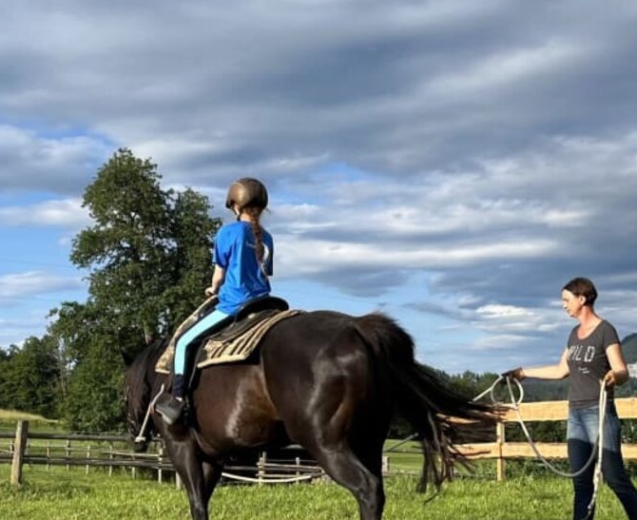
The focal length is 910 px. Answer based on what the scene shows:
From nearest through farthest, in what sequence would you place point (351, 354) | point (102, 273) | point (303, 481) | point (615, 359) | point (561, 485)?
point (351, 354), point (615, 359), point (561, 485), point (303, 481), point (102, 273)

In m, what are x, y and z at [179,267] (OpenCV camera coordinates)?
(-6.72, 0.39, 43.99)

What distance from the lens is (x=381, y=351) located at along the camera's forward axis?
6281 mm

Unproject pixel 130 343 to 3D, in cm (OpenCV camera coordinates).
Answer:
(-881, 394, 4256)

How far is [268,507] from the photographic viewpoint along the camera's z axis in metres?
11.7

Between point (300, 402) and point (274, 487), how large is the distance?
334 inches

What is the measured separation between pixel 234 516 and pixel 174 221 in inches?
1376

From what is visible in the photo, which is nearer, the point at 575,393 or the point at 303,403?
the point at 303,403

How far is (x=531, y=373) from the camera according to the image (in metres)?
7.84

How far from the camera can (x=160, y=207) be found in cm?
4411

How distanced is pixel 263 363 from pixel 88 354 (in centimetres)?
3618

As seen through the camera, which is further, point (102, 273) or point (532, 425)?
point (102, 273)

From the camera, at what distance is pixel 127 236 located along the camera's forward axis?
141 ft

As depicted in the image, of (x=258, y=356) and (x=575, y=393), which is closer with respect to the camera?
(x=258, y=356)

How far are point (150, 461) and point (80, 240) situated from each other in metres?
26.0

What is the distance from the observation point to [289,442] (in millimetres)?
6691

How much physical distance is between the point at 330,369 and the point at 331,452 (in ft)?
1.81

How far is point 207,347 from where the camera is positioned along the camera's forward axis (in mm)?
6847

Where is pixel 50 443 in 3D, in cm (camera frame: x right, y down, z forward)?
(-1597, 1096, 5379)

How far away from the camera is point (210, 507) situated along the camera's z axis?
39.0 feet

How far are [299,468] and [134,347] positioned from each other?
2267 cm

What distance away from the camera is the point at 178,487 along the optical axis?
14.6m

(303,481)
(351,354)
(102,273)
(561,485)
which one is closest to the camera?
(351,354)
